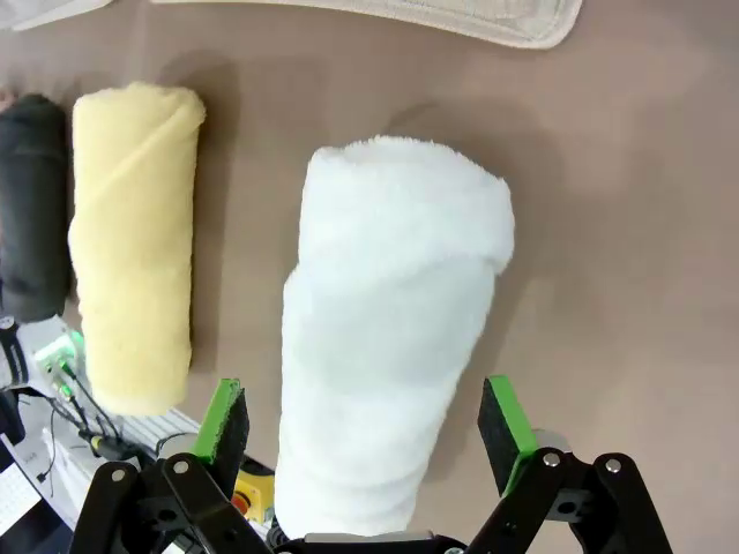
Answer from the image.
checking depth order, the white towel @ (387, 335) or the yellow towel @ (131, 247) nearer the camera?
The white towel.
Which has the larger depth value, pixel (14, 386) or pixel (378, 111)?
Pixel (14, 386).
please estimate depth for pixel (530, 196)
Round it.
0.18m.
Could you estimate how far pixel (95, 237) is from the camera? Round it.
0.19m.
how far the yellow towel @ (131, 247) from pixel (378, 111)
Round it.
0.15m.
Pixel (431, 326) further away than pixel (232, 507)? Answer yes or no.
Yes.
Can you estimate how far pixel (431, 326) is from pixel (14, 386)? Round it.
0.80m.
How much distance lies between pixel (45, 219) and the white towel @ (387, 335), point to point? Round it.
0.33m.
